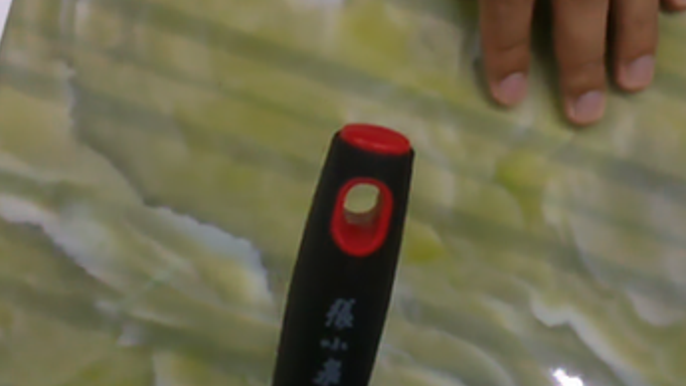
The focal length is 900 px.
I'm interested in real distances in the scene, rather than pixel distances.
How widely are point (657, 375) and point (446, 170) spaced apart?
0.119 meters

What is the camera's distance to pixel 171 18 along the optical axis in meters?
0.351

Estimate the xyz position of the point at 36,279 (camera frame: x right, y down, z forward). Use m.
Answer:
(-0.119, 0.034, 0.351)

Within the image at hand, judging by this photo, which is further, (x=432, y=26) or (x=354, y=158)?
(x=432, y=26)

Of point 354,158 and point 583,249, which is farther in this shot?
point 583,249

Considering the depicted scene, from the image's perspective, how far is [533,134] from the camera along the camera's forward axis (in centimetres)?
36.2

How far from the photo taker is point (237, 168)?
35.5 centimetres

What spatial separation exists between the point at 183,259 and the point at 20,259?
0.063 meters

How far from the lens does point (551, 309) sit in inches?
14.36

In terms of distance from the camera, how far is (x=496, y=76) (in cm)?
34.9

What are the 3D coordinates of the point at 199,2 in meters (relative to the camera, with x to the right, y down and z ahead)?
(-0.056, -0.075, 0.351)

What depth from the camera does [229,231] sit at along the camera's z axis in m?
0.355

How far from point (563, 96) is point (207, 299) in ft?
0.531

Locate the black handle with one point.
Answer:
(331, 315)

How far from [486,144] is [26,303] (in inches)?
7.54

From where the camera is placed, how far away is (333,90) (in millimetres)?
356

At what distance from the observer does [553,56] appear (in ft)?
1.182
